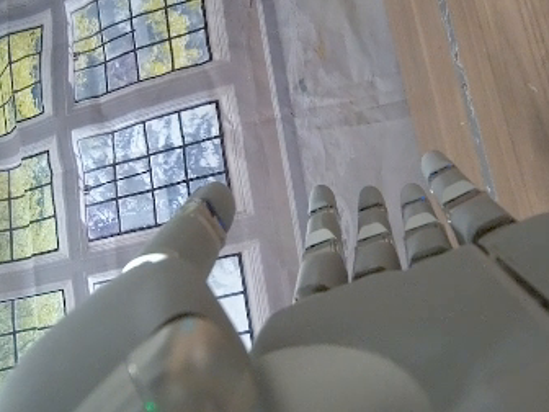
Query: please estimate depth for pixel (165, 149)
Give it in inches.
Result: 24.4 in, roughly.
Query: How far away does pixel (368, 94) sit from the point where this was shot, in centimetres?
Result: Close to 55.5 cm.
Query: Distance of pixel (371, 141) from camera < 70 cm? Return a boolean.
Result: True
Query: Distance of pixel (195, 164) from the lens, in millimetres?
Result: About 604 mm from the camera.
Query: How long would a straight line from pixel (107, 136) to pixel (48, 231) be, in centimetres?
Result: Close to 19.0 cm.
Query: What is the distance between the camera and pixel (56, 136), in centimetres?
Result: Pixel (56, 136) sits about 69.1 cm away.
